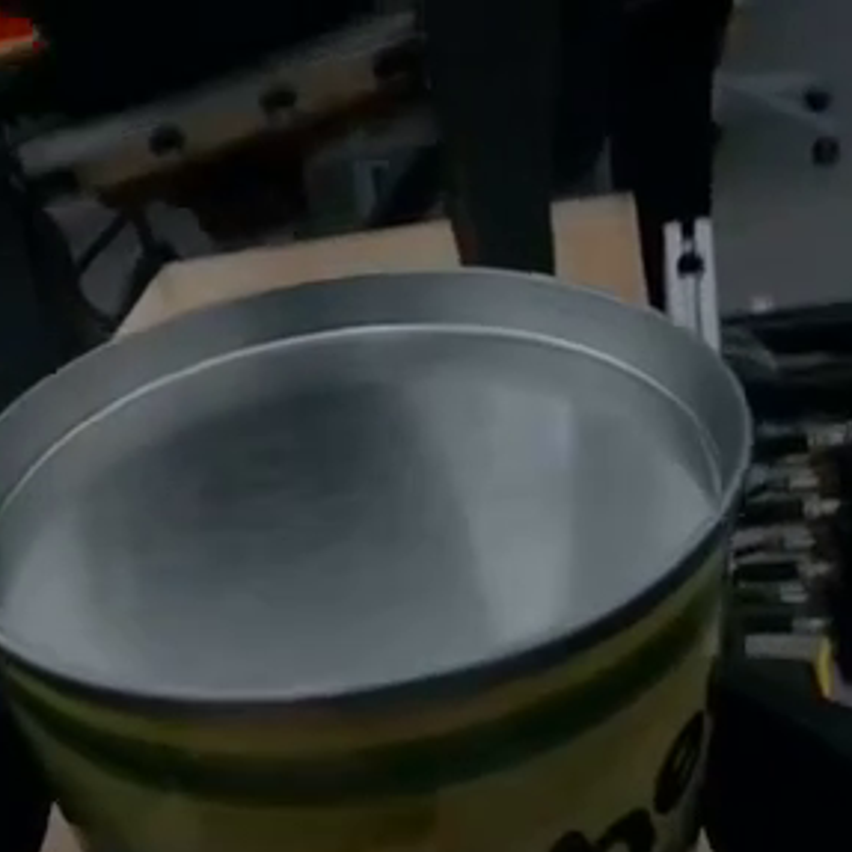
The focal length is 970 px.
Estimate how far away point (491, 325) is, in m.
0.118
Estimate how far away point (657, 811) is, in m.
0.088
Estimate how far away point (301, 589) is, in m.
0.094
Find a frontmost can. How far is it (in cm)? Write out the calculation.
Pixel: (354, 592)
Edges: (1, 666), (710, 666)
Apparent size = 710 − 1 = 709 px
Physical size ≈ 6.1 cm
Depth = focal length × physical size ÷ apparent size = 970 × 6.1 ÷ 709 = 8.3 cm
